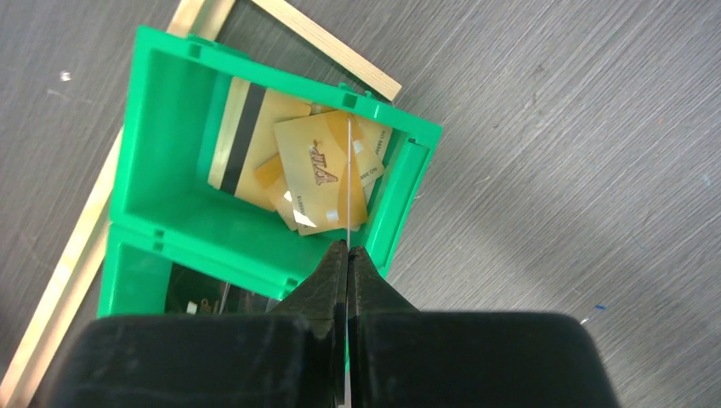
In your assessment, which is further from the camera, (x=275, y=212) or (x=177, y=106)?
(x=275, y=212)

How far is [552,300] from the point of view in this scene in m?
0.288

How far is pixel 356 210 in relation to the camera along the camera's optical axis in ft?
0.909

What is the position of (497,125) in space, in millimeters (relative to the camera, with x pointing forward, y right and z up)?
(262, 101, 59)

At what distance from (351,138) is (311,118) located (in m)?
0.032

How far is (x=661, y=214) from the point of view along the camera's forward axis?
262 mm

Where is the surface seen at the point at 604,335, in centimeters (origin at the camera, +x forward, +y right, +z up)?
(28.9, 19.7, -10.1)

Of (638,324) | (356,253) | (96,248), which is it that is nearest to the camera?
(356,253)

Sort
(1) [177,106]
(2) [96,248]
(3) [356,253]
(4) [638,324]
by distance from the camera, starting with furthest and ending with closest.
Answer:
1. (2) [96,248]
2. (4) [638,324]
3. (1) [177,106]
4. (3) [356,253]

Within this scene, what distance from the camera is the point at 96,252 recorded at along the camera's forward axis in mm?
307

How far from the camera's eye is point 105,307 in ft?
0.810

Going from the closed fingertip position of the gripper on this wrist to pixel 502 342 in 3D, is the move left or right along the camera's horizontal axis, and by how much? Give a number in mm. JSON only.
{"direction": "right", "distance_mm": 16}

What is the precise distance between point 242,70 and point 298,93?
33mm

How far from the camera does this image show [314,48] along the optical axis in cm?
26.3

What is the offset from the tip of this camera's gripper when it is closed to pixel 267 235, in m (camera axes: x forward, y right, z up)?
(0.111, -0.060, -0.001)

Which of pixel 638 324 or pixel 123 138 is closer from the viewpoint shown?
pixel 123 138

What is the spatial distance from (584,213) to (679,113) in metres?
0.088

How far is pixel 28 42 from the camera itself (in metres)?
0.288

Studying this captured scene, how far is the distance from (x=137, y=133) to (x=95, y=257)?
6.24 inches

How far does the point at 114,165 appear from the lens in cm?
25.6

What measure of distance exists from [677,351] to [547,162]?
18.5 cm

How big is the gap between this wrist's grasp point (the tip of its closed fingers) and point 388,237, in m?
0.104

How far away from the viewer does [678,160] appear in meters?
0.252

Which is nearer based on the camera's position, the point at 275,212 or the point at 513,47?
the point at 513,47

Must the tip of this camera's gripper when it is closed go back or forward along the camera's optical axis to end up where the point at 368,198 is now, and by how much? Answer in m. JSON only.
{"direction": "forward", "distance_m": 0.130}

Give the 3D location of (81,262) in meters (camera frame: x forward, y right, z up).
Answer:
(0.296, -0.224, -0.044)

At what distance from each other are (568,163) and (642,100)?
0.198 ft
